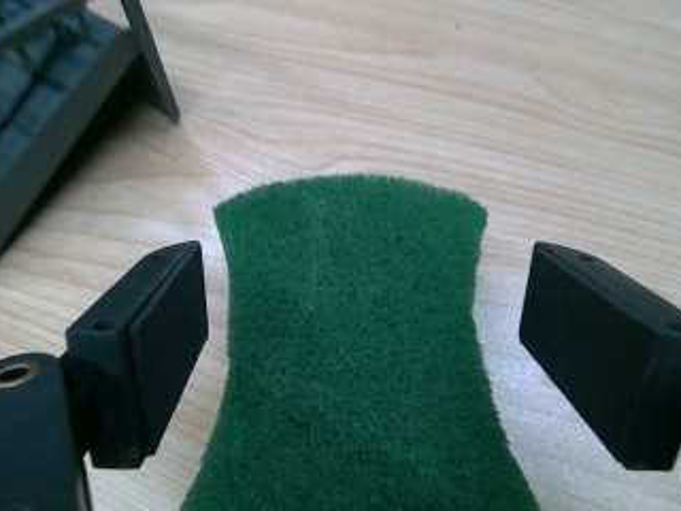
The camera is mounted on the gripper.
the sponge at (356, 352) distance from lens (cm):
8.9
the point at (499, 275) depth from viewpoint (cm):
15.0
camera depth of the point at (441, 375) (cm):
8.8
